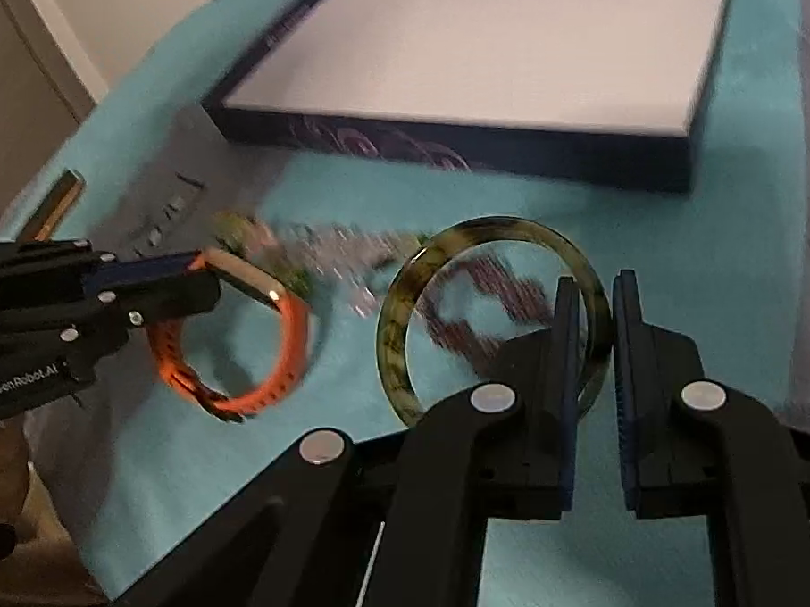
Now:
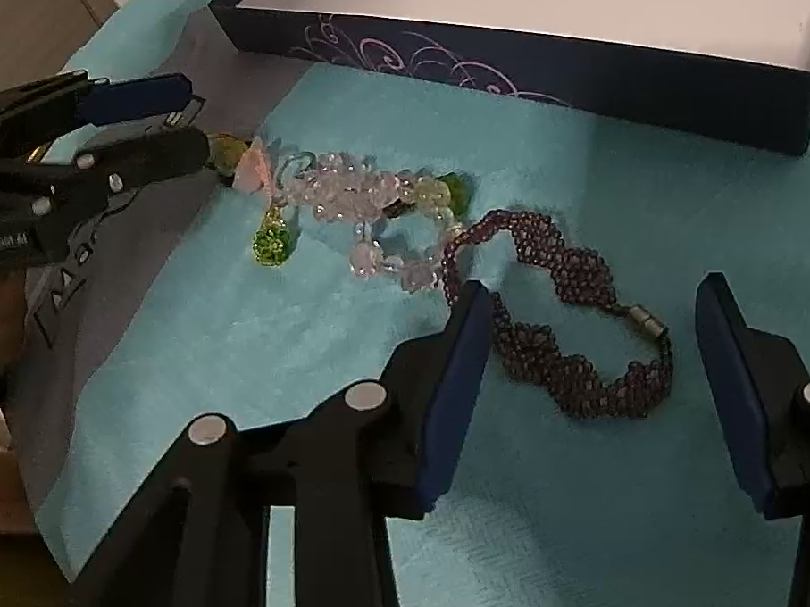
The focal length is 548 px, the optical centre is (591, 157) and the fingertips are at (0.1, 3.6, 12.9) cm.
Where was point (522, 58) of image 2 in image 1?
[469, 141]
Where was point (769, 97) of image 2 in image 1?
[653, 155]
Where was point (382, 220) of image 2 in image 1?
[370, 272]
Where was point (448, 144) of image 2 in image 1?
[417, 210]
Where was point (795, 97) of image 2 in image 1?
[675, 153]
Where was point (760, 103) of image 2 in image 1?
[648, 160]
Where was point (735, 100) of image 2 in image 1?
[629, 159]
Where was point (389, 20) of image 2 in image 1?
[362, 119]
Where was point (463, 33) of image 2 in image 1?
[421, 127]
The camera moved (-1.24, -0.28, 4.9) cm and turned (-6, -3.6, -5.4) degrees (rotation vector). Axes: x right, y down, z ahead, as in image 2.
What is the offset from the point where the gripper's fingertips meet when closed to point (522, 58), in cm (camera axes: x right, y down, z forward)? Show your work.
Same point in image 1: (469, 141)
Lens distortion: small
Corrected for the turn = (469, 141) rotated by (6, 3.6, 5.4) degrees = (508, 74)
Shift in y = 74 - 58 = 16 px
Pixels from centre = 74 - 157 = -83 px
Depth = (focal length × move down - pixels from centre × move ahead) / shift = (548 × (-0.28) - (-83) × 4.9) / 16 = (-153.44 - (-406.7)) / 16 = 253.26 / 16 = 15.8 cm
Right of the camera = (x - centre x) × depth / focal length = (522 - 591) × 15.8 / 548 = -2.0 cm
Down from the camera = (y - centre y) × depth / focal length = (58 - 157) × 15.8 / 548 = -2.9 cm
From the fingertips = (right, down, depth) - fingertips = (-2.0, -2.9, 15.8) - (0.1, 3.6, 12.9) = (-2.1, -6.5, 2.9) cm
Is that point where the fingertips would close? no
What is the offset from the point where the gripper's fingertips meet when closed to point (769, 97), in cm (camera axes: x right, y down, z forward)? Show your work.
Same point in image 1: (653, 155)
Lens distortion: too large to triangulate
Depth ≈ 13.6 cm
Right of the camera ≈ 4.6 cm
Down from the camera ≈ -1.5 cm
From the fingertips = (right, down, depth) - fingertips = (4.6, -1.5, 13.6) - (0.1, 3.6, 12.9) = (4.5, -5.1, 0.7) cm
Is that point where the fingertips would close? no
